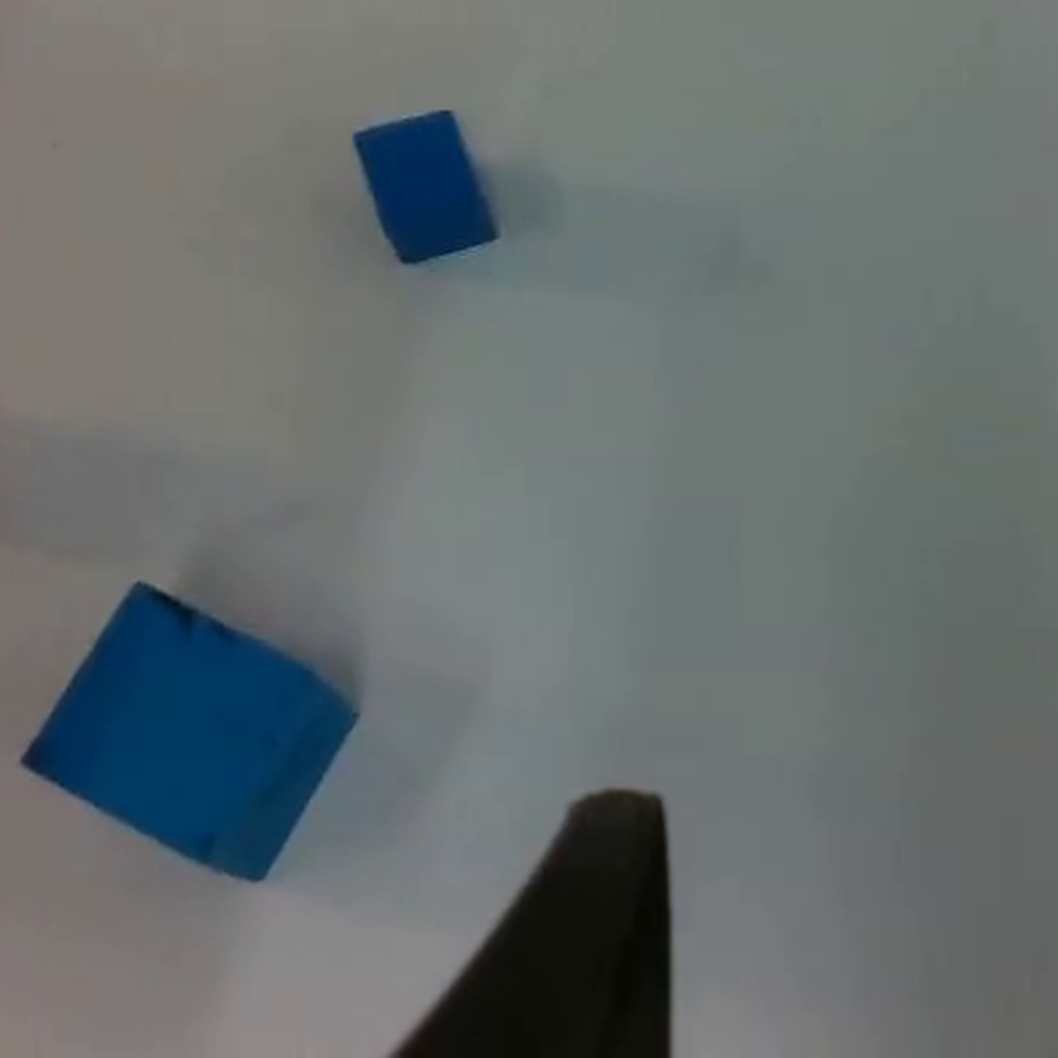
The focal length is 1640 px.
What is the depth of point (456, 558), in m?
0.441
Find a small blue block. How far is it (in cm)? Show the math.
Pixel: (187, 728)
Edges: (80, 668), (307, 798)
Size in the image = √((307 - 80)² + (798 - 668)²) = 262 px
Actual size ≈ 6.3 cm
Depth = focal length · actual size / size in the image = 1640 · 6.3 / 262 = 39.4 cm
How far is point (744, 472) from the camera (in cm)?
44.9
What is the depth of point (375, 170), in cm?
44.8
